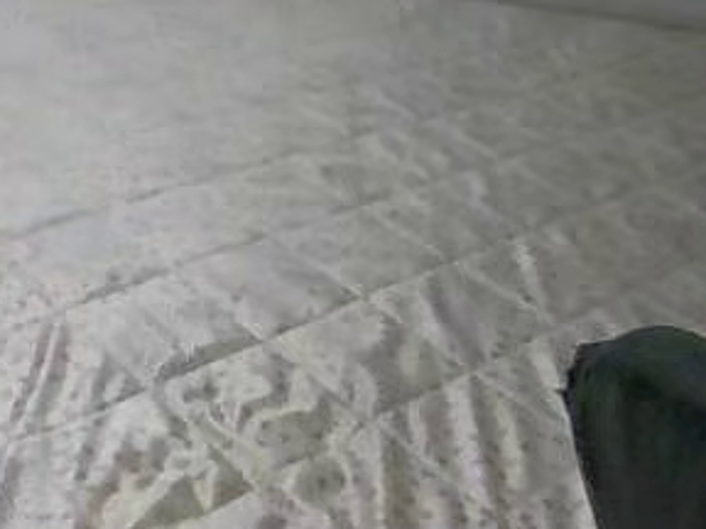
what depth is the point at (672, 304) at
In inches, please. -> Its depth is about 31.4 inches.
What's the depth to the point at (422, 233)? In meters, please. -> It's about 0.810 meters away.
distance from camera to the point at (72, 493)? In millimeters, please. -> It's roughly 511 millimeters from the lens.
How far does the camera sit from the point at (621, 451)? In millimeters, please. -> It's roughly 98 millimeters from the lens.
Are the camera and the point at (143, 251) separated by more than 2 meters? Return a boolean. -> False
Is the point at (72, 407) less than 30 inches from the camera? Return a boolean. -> True
